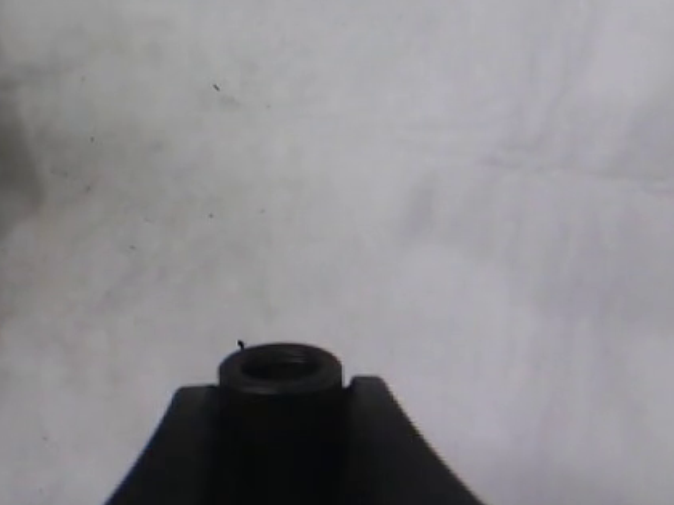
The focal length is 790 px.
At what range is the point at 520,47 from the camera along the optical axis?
0.25 metres

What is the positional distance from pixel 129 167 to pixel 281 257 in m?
0.06

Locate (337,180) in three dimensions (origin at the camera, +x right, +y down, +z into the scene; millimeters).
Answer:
(0, -24, 257)

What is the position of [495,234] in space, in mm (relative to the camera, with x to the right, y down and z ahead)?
(50, -6, 253)

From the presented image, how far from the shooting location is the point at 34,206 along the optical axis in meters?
0.26

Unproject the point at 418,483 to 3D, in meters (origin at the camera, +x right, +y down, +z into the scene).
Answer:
(0.009, 0.025, 0.090)

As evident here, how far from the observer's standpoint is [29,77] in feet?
0.87

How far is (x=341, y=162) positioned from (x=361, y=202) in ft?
0.05

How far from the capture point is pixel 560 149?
25.2 centimetres

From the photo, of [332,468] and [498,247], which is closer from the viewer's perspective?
[332,468]

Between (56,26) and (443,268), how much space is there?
156mm

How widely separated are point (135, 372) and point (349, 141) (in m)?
0.10

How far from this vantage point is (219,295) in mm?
259

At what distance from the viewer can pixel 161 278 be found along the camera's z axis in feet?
0.85

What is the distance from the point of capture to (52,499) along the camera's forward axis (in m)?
0.26

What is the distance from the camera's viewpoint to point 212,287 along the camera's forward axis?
0.26 metres

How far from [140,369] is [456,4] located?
15.9 centimetres

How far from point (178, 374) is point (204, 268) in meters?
0.04

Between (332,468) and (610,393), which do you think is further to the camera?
(610,393)

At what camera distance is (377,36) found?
256mm

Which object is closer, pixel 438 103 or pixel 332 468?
pixel 332 468
